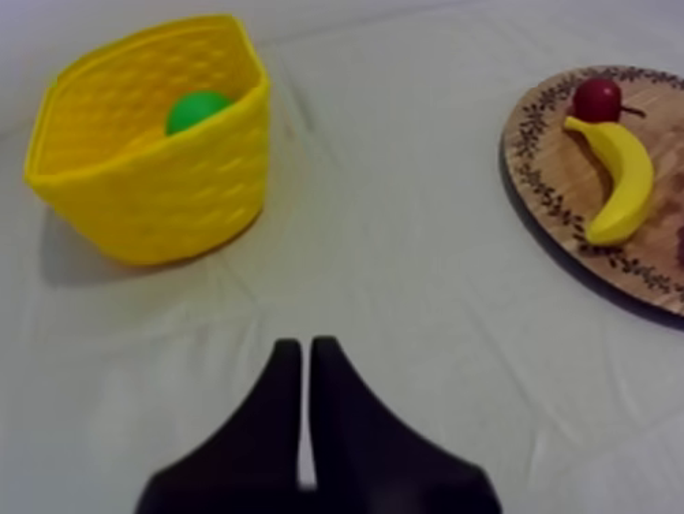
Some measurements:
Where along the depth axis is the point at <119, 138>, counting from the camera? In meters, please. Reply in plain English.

The camera is separated from the point at <119, 138> by 0.501 meters.

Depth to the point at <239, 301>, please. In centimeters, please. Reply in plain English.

The distance from the camera to the point at <239, 301> is 37.9 centimeters.

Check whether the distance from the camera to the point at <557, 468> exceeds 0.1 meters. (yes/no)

Yes.

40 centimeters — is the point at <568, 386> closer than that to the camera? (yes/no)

Yes.

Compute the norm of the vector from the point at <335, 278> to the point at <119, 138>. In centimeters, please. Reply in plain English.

The distance from the point at <335, 278> to the point at <119, 138> is 28.8 centimeters.

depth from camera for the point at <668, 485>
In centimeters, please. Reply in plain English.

The estimated depth of the point at <668, 485> from the camera is 22.9 centimeters.

